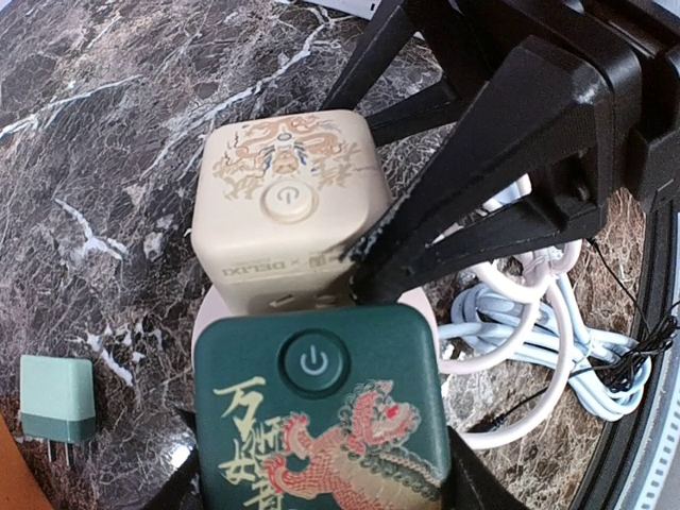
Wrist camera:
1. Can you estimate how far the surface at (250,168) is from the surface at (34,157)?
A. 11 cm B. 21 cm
B. 21 cm
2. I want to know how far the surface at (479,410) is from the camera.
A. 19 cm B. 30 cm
A. 19 cm
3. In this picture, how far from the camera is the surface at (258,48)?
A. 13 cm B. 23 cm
B. 23 cm
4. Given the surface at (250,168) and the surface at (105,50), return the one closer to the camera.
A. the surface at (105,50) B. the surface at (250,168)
B. the surface at (250,168)
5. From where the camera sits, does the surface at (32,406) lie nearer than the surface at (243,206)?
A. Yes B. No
B. No
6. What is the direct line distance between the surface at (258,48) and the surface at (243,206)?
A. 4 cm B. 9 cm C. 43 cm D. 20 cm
D. 20 cm
